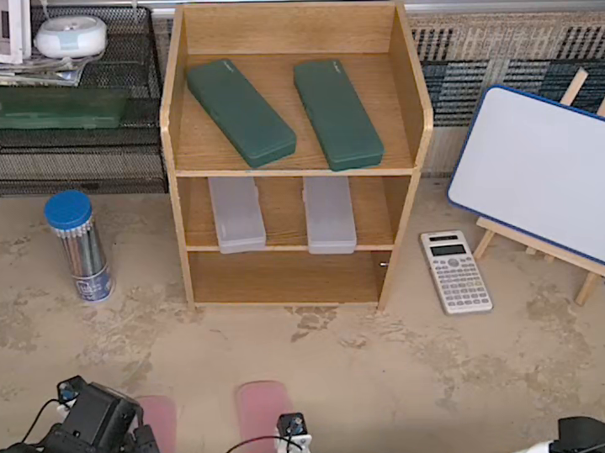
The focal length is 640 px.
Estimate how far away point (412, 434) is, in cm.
92.5
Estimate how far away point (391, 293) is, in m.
1.04
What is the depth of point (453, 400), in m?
0.95
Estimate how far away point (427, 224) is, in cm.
119.8
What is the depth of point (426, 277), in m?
1.09
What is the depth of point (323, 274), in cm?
107.8
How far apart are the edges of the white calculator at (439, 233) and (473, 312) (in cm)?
16.7
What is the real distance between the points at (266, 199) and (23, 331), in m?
0.45
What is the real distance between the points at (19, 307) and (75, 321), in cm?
9.9
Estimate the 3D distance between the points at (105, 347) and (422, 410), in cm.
49.8
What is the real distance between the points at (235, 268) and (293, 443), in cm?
38.2
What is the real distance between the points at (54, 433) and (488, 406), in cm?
64.0
